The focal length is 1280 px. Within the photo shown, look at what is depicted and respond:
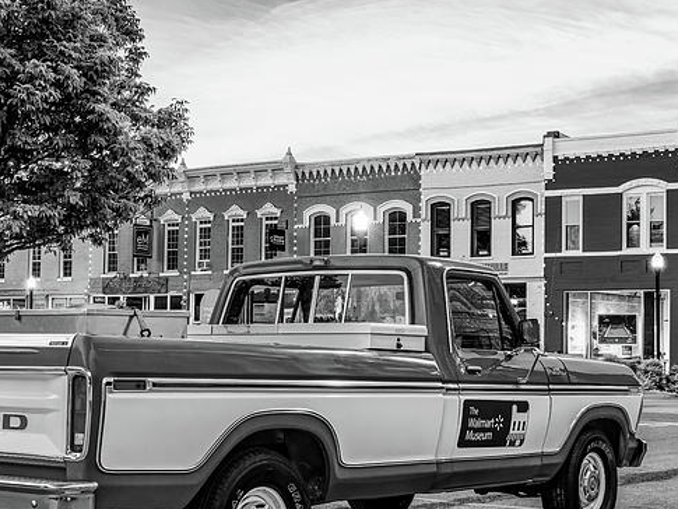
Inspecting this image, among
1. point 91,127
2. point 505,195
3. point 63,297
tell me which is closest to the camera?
point 91,127

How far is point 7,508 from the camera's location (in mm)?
6276

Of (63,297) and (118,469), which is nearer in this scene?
(118,469)

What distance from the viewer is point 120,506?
6.43 m

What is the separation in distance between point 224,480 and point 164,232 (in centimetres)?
4610

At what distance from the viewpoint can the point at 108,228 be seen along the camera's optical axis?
26.3 meters

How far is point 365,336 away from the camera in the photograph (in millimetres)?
8552

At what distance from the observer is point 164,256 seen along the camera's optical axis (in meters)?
52.4

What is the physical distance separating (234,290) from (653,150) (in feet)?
114

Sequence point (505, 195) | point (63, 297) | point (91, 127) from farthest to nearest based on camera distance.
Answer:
point (63, 297) → point (505, 195) → point (91, 127)

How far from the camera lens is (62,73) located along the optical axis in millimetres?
23856

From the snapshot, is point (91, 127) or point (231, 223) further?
point (231, 223)

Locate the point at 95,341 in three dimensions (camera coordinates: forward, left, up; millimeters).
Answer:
(6283, 1179, -423)

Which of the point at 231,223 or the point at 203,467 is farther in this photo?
the point at 231,223

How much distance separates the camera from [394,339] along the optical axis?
8.48 metres

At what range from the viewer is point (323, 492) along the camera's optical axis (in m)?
7.71

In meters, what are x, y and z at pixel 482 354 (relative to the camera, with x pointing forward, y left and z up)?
(8.95, -1.00, -0.70)

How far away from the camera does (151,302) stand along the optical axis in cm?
5286

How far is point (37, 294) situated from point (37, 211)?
106ft

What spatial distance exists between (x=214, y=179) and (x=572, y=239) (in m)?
15.1

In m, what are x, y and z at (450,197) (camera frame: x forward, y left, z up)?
(46.08, -4.02, 2.04)

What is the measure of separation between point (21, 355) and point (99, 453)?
64 cm

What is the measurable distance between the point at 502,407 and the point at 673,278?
34.2 meters
